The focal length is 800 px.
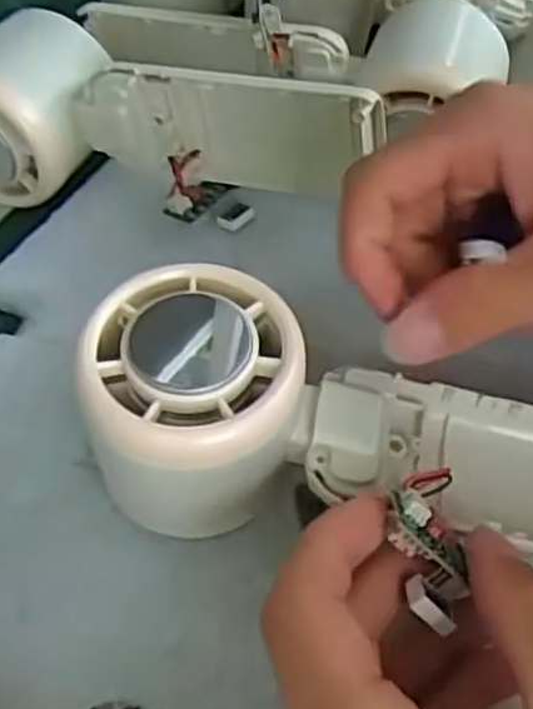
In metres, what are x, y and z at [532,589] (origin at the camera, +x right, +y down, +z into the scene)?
(0.057, 0.050, 0.173)

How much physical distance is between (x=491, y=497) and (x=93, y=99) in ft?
0.620

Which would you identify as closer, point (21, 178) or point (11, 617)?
point (11, 617)

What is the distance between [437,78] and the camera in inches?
10.13

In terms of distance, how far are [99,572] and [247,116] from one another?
16.3 cm

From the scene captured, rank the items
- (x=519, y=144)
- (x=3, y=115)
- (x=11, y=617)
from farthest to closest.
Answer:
(x=3, y=115) > (x=11, y=617) > (x=519, y=144)

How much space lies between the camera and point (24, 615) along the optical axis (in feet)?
0.718

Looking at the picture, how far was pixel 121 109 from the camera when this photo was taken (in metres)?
0.280

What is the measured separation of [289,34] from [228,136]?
45 mm

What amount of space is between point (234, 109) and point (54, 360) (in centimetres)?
11.1

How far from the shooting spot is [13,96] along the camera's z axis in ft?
0.897

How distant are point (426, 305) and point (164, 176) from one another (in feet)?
0.449

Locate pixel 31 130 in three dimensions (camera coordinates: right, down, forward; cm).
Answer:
(-8.0, -7.8, 28.1)

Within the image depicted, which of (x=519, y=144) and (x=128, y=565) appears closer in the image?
(x=519, y=144)

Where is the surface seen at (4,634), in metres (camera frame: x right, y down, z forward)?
(-0.065, 0.070, 0.217)

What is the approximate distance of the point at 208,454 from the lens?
0.622ft

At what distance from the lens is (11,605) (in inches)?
8.68

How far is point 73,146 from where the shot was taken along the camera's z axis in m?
0.293

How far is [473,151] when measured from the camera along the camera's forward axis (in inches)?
7.95

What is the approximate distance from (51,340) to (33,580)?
76mm

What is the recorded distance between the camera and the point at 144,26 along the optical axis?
12.10 inches

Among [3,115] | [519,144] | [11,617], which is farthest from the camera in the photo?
[3,115]
